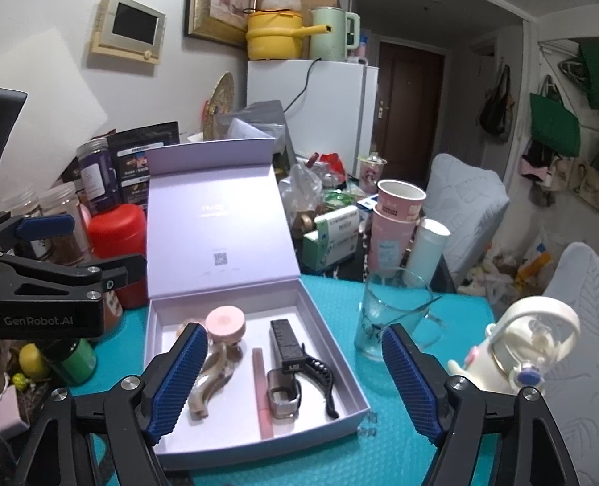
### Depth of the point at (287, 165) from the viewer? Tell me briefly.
Maybe 67.8 centimeters.

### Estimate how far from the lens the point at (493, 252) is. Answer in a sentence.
The point at (493, 252) sits about 172.1 centimeters away.

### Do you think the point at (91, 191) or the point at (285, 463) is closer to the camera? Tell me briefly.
The point at (285, 463), it seems.

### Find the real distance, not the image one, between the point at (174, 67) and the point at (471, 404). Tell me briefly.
91.0 centimeters or so.

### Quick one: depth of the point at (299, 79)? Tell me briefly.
Around 92.0 centimeters.

